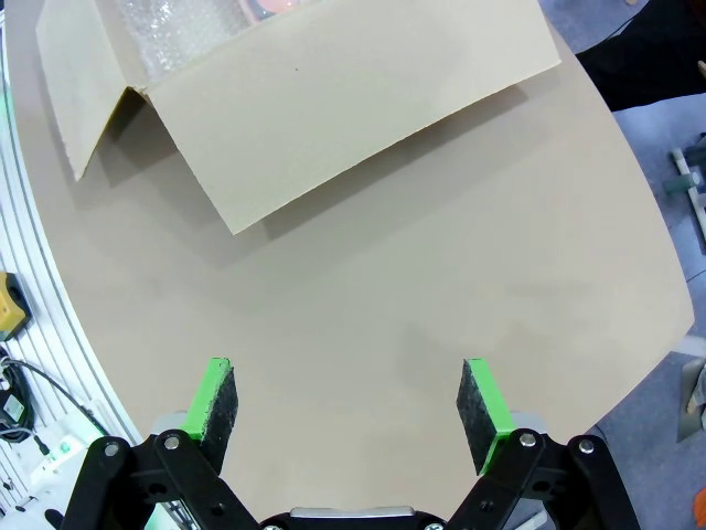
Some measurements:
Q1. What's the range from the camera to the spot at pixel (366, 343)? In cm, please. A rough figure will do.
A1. 34 cm, roughly.

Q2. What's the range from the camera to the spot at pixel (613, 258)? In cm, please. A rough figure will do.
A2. 31 cm, roughly.

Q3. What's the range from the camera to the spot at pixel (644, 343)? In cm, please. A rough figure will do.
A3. 30 cm, roughly.

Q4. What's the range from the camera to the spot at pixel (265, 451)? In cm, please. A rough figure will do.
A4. 35 cm, roughly.

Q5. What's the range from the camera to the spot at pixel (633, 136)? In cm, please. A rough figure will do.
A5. 109 cm, roughly.

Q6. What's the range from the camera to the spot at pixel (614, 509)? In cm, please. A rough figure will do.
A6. 6 cm, roughly.

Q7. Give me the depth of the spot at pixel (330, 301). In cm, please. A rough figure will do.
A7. 35 cm.

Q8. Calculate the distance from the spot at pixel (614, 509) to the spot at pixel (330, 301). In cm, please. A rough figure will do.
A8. Somewhere around 30 cm.

